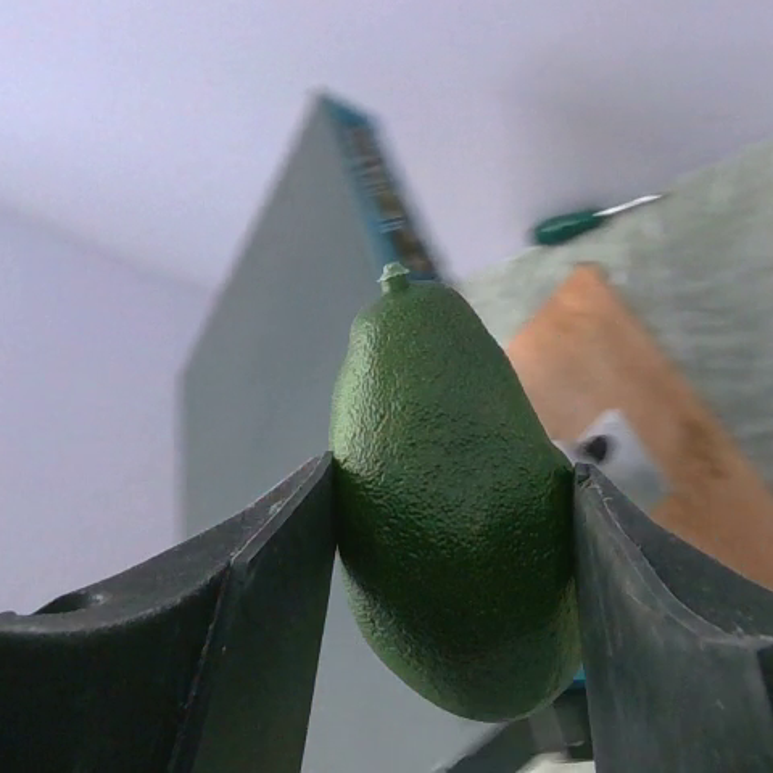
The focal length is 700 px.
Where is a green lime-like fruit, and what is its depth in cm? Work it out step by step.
Pixel: (448, 421)
Edges: (442, 284), (465, 717)
Size in pixels = sqrt((465 - 442)**2 + (717 - 284)**2) = 434 px
Real size ~ 8.8 cm
Distance = focal length * real size / size in pixels = 700 * 8.8 / 434 = 14.2 cm
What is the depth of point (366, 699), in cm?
26.6
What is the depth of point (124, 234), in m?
0.886
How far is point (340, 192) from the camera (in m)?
0.411
